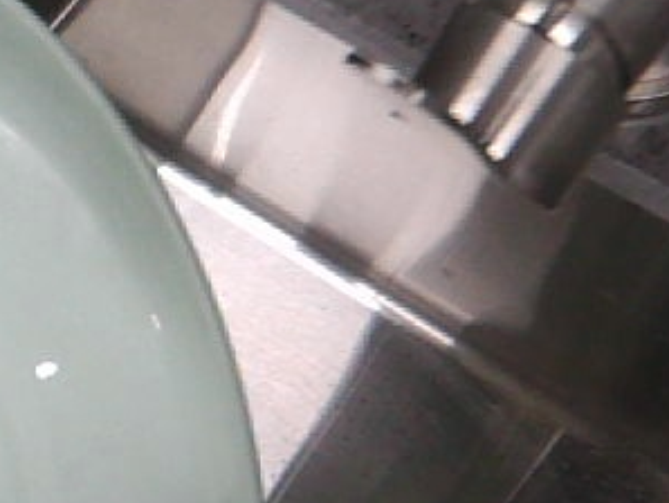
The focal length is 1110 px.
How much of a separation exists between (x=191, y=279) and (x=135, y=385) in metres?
0.019

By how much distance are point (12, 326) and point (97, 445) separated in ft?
0.069

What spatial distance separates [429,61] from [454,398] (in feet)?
0.829

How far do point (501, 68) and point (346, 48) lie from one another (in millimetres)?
100

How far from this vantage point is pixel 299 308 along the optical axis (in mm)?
487

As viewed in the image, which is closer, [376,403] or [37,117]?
[37,117]

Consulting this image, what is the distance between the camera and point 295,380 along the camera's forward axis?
477 mm

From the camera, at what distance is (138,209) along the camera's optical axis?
0.472ft

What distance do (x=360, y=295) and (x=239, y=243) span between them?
0.061m

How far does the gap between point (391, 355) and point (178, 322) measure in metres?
0.332

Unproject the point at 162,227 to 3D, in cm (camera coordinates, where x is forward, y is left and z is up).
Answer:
(14.0, 2.2, 0.3)

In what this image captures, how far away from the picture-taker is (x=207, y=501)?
142 millimetres

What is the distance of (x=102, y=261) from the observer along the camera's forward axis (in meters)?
0.150

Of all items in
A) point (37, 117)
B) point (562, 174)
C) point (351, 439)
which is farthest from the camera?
point (351, 439)

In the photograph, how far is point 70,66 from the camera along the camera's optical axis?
0.140 meters

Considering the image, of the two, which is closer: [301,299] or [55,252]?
[55,252]

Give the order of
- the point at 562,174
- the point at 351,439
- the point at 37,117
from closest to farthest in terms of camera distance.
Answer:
the point at 37,117, the point at 562,174, the point at 351,439

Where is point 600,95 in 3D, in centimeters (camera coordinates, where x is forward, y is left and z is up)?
(22.2, -5.1, 3.0)

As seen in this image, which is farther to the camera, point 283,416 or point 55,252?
point 283,416

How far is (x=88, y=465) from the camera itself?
0.485ft

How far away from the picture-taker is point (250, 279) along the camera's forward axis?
0.495 metres

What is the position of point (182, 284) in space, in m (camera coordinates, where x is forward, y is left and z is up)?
(0.141, 0.019, -0.004)

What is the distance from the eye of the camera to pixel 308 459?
0.463 metres
